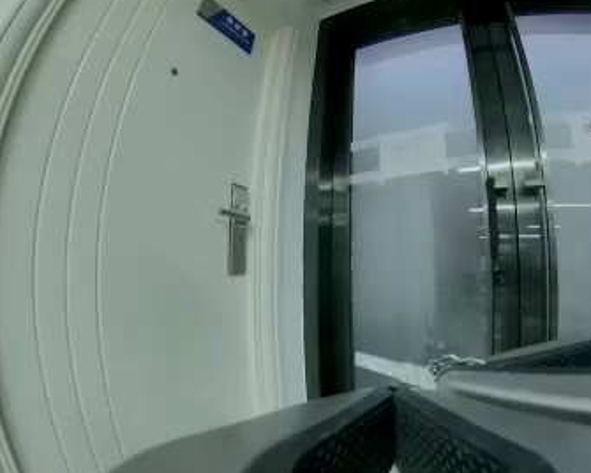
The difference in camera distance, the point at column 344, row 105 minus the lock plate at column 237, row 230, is 34.5 centimetres.
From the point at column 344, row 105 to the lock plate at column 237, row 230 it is 87.9 centimetres.
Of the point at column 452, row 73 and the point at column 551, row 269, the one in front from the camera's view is the point at column 551, row 269.
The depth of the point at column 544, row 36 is 70.6 centimetres.
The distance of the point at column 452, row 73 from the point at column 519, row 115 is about 39.6 centimetres.
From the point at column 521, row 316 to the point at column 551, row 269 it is 21.3 centimetres.
